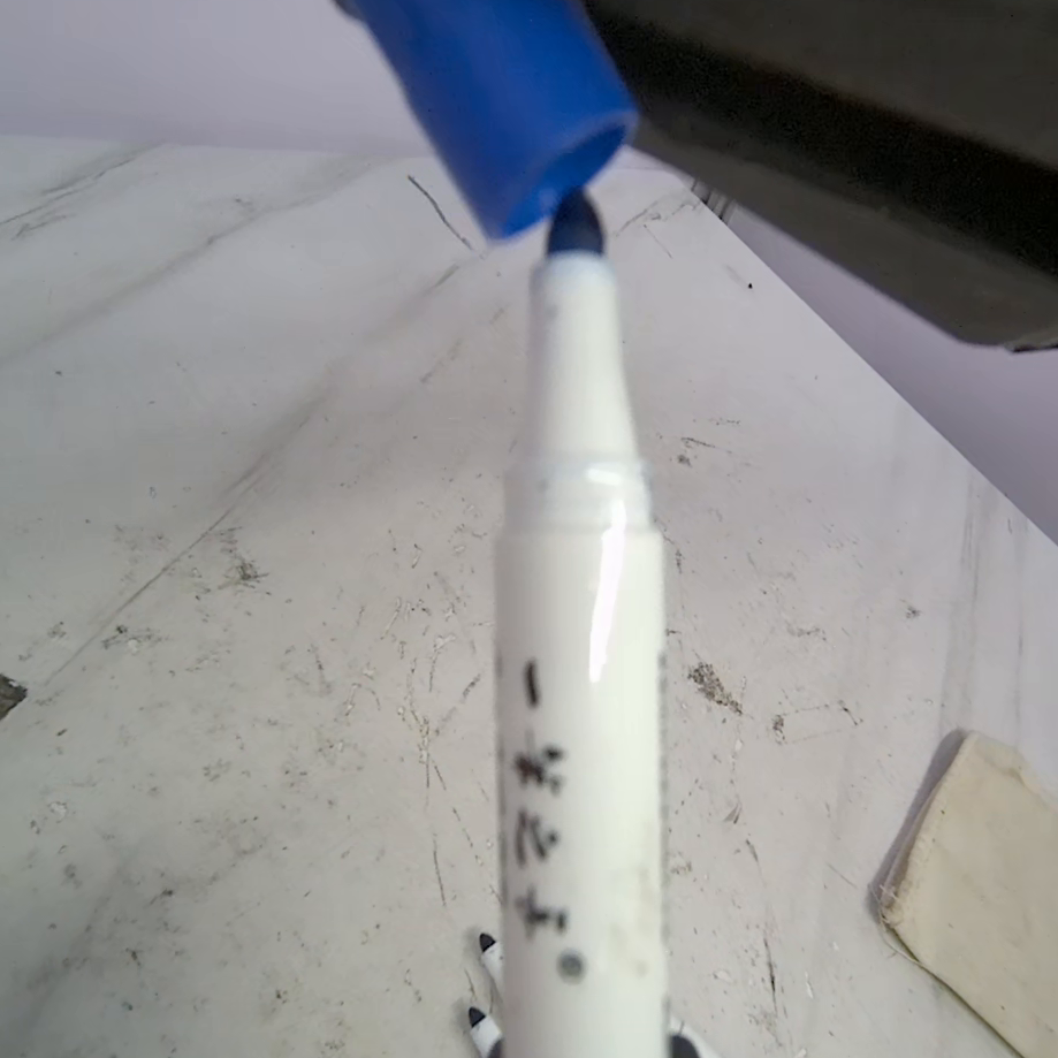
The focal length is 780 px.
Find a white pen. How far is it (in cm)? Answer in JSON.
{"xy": [583, 408], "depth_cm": 6.1}
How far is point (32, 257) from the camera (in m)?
0.321
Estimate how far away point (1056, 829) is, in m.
0.349
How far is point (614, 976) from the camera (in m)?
0.060
